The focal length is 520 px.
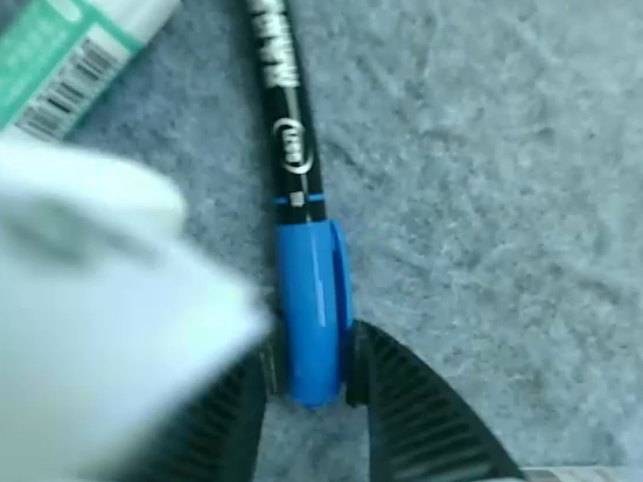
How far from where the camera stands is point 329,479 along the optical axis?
4.94 inches

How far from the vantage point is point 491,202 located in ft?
0.40

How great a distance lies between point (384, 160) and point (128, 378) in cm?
7.2

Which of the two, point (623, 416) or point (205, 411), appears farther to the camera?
point (623, 416)

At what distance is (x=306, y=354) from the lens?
0.11 metres

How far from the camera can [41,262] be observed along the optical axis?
11.3 centimetres

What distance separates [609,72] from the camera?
118 mm

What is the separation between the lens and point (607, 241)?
122 millimetres

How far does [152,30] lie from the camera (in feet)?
0.35

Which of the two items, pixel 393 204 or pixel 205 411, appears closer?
pixel 205 411

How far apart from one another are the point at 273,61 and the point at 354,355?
6.3cm

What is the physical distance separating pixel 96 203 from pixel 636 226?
12.2 cm

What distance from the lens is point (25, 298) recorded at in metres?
0.11

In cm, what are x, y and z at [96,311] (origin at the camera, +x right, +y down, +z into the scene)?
(-4.8, 1.5, 11.3)

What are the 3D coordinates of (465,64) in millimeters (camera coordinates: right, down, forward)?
(32, -40, 117)

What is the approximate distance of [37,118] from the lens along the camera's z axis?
10.6 cm

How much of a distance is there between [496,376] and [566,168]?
51mm

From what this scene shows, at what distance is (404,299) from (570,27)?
7.2cm

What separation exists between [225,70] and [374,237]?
5.0 centimetres

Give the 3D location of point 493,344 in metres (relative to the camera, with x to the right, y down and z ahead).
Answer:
(0.040, 0.024, 0.124)
